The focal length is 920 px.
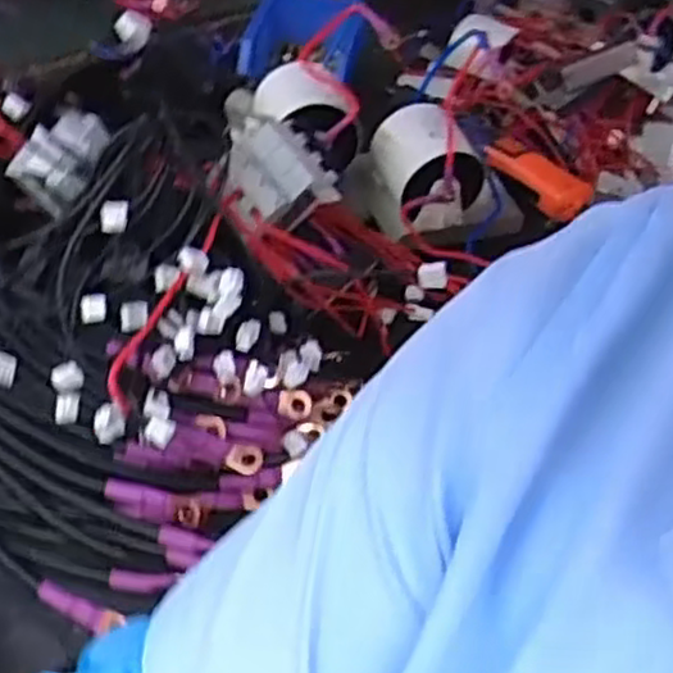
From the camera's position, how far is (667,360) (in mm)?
211

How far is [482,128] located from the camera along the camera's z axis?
117.0 centimetres

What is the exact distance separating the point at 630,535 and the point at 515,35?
97.9 cm

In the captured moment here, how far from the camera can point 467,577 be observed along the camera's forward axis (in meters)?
0.228

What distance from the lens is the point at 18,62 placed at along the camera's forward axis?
1.014m

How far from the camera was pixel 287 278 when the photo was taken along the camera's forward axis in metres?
0.657

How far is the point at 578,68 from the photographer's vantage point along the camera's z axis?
103.0 cm

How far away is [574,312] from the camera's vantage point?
223mm

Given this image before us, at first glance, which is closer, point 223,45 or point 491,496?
point 491,496

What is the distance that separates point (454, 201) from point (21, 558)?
0.446m

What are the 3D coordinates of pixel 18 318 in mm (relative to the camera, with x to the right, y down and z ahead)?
(-210, -12, 595)

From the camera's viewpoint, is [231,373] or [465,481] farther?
[231,373]

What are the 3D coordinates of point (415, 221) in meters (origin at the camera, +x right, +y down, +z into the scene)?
(0.066, -0.096, 0.777)

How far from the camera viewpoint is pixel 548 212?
845mm

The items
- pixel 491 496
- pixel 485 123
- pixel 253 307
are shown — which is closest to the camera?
pixel 491 496

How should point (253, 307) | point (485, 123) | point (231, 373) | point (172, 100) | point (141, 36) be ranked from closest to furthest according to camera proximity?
point (141, 36) < point (231, 373) < point (253, 307) < point (172, 100) < point (485, 123)

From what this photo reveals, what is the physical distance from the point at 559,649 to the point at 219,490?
15.84 inches

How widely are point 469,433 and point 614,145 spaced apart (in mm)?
981

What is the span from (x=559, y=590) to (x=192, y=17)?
964 mm

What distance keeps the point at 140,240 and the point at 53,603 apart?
0.876ft

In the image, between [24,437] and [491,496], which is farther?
[24,437]

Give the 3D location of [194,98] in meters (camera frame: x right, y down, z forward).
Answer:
(-0.137, -0.229, 0.884)

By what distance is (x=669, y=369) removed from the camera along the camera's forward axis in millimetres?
211
